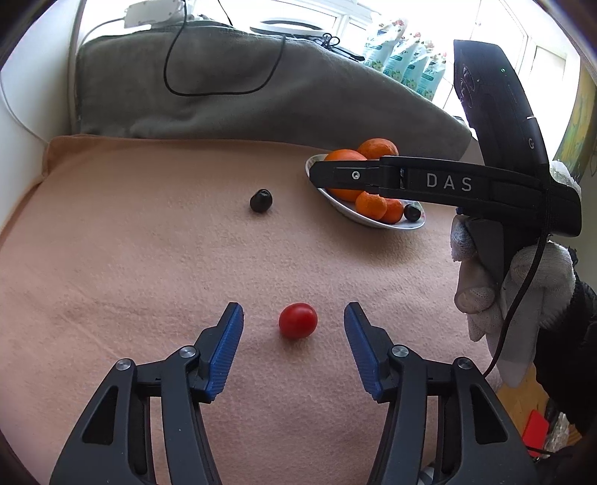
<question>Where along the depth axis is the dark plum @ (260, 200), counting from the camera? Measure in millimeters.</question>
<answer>Roughly 228 mm.</answer>
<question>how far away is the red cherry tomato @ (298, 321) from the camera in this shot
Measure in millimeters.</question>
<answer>About 139 mm.</answer>
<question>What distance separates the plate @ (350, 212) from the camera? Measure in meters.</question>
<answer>Around 0.231 m.</answer>
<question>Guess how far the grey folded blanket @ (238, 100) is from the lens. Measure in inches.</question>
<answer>Its depth is about 10.8 in.</answer>
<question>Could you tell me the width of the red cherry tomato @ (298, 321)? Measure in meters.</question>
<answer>Approximately 0.026 m.</answer>
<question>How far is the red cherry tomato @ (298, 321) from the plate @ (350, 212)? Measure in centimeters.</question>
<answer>roughly 13.5 cm</answer>
